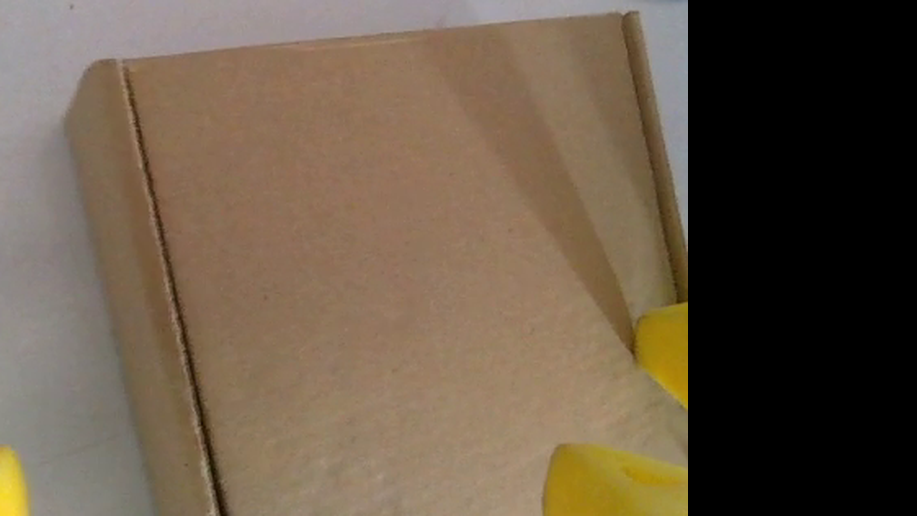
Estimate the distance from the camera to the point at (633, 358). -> 18.2 cm
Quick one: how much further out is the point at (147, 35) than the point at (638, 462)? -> 7.6 cm
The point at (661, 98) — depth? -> 27.5 cm
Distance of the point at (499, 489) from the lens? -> 15.8 cm
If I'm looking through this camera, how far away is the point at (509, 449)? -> 16.0 cm
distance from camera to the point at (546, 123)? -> 16.9 cm
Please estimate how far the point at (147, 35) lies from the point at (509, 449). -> 14.0 cm
